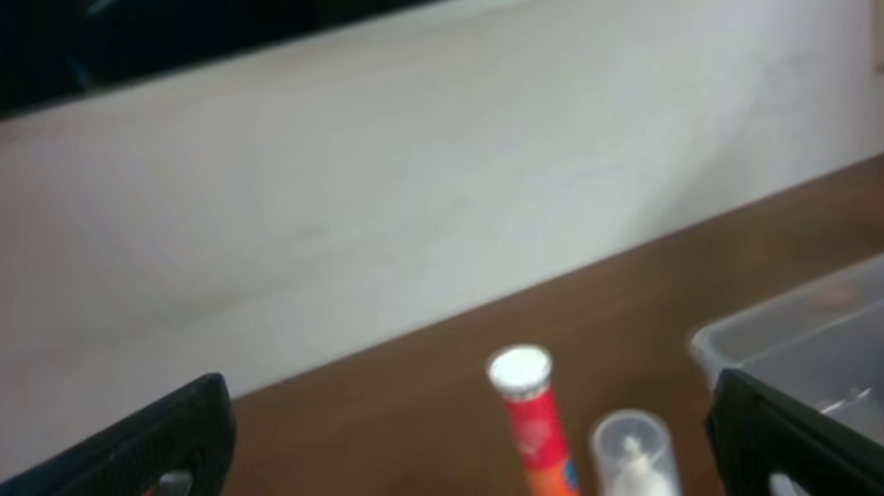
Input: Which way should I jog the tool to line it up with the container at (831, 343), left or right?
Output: right
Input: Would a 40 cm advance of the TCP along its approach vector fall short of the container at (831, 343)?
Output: no
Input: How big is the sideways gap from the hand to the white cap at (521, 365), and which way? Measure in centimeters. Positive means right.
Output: 2.5
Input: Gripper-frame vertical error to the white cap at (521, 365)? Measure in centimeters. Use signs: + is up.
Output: -12.1
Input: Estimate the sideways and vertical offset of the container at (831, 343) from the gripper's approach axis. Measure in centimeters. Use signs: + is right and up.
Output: 25.1, -15.5
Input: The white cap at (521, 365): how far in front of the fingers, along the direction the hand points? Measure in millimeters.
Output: 143
